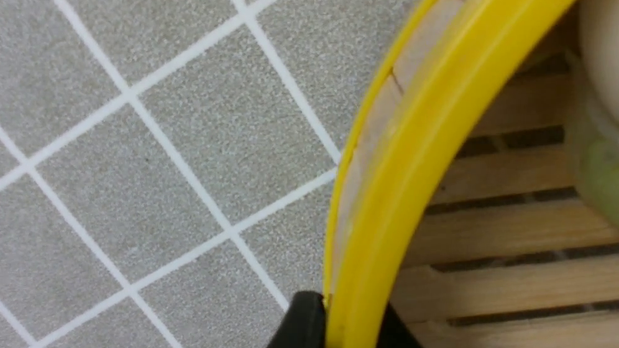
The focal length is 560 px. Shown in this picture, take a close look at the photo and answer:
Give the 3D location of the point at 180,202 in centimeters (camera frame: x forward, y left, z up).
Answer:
(16.4, 3.7, -0.8)

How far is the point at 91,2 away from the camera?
14.6 cm

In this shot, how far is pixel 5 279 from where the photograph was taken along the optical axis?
179 mm

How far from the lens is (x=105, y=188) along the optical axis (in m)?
0.165

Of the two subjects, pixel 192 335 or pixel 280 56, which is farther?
pixel 192 335

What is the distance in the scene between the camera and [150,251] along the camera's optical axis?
0.171 metres

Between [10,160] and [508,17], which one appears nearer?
[508,17]

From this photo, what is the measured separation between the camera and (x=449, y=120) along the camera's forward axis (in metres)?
0.065

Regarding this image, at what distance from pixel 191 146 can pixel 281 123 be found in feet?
0.086

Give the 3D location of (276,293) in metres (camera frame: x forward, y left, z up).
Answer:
(0.171, 0.010, -0.037)

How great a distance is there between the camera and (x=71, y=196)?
16.7 centimetres

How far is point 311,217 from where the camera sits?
161mm

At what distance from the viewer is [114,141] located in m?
0.159

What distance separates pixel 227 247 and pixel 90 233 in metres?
0.041

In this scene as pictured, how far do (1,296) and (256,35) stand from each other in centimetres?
11.8

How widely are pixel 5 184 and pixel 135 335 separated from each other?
6.1 centimetres

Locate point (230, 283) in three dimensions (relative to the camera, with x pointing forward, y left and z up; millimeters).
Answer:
(172, 24, -34)

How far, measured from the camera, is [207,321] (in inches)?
6.98

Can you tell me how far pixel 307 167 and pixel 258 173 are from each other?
14 millimetres

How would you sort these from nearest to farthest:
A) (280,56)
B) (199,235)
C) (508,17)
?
(508,17), (280,56), (199,235)

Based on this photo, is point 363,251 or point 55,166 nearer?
point 363,251

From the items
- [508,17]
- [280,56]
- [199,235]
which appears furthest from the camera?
[199,235]

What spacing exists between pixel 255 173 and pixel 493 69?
0.102 metres
